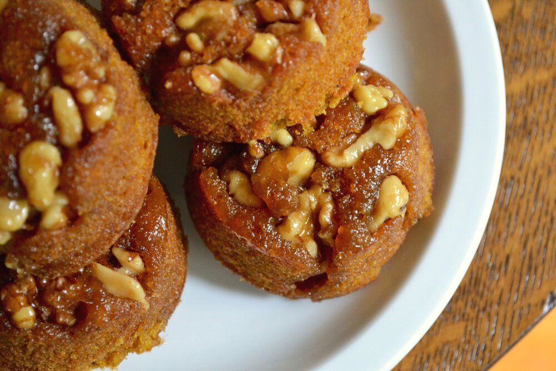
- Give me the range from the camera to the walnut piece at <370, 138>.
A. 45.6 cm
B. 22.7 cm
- B. 22.7 cm
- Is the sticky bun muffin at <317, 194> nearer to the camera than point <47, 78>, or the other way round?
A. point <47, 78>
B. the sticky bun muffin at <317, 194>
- A. point <47, 78>
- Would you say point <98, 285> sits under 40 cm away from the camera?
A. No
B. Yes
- B. Yes
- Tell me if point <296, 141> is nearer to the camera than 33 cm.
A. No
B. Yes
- B. Yes
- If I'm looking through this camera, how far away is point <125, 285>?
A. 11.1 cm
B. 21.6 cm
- B. 21.6 cm
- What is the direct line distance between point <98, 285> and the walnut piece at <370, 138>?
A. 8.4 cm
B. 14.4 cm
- A. 8.4 cm
